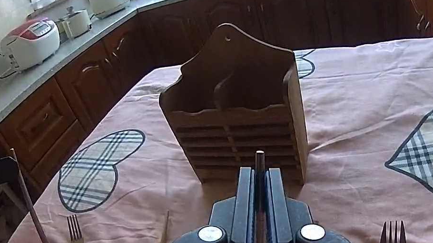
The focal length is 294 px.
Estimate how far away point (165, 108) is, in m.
0.323
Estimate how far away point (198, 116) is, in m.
0.317
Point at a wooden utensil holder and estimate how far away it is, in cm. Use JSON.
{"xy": [237, 126], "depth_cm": 31.6}
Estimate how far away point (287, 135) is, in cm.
30.9
